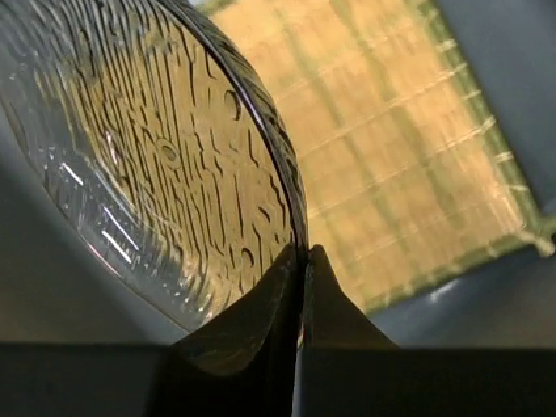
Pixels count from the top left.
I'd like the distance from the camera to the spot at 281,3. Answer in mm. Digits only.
299
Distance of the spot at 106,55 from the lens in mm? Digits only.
165
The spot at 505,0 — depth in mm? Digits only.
277
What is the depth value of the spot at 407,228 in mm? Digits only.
297
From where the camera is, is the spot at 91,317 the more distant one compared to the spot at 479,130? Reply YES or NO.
YES
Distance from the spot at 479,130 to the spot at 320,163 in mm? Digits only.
93
